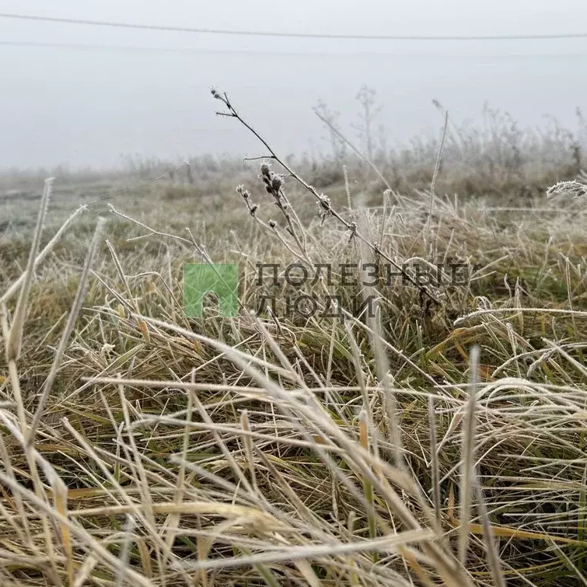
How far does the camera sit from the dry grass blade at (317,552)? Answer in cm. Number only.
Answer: 37.8
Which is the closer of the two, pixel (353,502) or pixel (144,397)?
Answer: pixel (353,502)
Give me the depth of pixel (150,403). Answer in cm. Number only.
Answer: 84.9
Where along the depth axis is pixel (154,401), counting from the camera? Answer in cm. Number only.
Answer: 85.0
